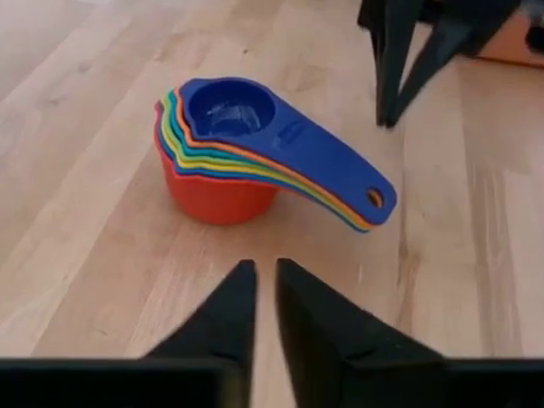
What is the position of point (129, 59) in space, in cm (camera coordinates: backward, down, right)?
(-36.4, -13.6, -13.5)

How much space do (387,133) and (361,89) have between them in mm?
60

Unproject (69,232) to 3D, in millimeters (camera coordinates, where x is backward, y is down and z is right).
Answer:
(-243, 19, -131)

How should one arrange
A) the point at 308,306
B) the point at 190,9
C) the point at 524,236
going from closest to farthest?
1. the point at 308,306
2. the point at 524,236
3. the point at 190,9

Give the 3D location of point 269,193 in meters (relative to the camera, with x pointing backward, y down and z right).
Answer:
(-0.251, -0.006, -0.002)

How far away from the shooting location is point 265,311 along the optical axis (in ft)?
0.75

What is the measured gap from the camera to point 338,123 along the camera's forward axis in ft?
1.11

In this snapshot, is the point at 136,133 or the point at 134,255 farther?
the point at 136,133

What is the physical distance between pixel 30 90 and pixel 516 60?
0.45 m

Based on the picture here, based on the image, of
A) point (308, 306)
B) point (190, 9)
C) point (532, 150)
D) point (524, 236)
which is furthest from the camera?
point (190, 9)

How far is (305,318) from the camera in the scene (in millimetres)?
75

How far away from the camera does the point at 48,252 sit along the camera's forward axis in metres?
0.23

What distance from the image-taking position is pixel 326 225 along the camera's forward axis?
0.889 ft

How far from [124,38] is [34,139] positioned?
15.4cm

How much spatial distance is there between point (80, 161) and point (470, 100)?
1.108ft

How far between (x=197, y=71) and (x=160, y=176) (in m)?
0.13

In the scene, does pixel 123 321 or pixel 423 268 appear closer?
pixel 123 321

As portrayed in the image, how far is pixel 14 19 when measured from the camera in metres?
0.39

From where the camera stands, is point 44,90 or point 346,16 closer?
point 44,90

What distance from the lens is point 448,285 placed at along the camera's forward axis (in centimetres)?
25.3

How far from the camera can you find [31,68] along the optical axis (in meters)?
0.34

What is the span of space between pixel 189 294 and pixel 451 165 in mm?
222

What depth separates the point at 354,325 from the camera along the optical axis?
0.07 m
